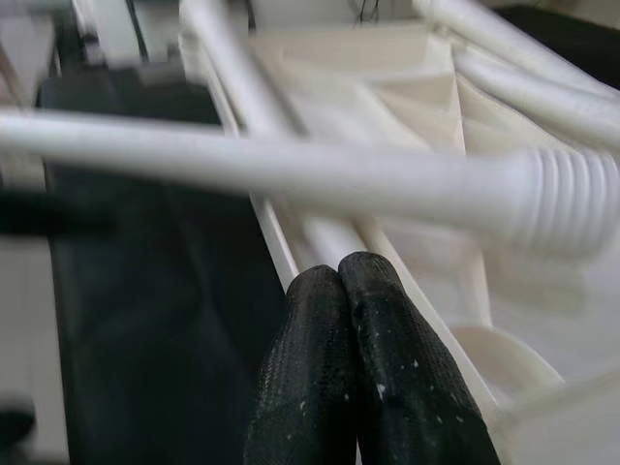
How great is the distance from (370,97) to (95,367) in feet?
0.805

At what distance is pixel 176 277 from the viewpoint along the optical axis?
224mm

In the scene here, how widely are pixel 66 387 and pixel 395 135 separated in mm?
237

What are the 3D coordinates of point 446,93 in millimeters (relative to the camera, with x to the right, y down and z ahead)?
(107, -107, 303)

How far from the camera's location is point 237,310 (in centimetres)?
20.6

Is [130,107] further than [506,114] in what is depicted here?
Yes

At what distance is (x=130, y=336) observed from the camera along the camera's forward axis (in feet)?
0.647

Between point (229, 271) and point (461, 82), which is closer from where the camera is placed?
point (229, 271)

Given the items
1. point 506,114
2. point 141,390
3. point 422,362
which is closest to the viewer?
point 422,362

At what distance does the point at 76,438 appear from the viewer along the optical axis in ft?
0.541

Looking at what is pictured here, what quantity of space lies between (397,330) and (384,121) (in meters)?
0.232

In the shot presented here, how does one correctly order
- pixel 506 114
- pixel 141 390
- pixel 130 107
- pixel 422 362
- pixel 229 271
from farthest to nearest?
pixel 130 107, pixel 506 114, pixel 229 271, pixel 141 390, pixel 422 362

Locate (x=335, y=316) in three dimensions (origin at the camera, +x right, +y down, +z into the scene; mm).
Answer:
(4, 15, 67)

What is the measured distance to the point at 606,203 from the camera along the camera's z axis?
0.121 meters

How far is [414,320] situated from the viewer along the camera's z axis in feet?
0.214

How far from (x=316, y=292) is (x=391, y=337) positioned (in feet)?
0.057

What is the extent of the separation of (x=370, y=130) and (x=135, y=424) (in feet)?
0.743

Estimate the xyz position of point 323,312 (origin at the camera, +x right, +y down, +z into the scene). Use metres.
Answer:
(0.002, 0.015, 0.067)

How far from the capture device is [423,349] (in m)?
0.060

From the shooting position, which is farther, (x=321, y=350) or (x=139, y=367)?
(x=139, y=367)

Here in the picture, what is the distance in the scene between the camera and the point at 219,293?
0.215 meters

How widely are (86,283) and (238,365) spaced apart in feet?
0.355

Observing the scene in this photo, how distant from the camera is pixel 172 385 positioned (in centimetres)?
17.9
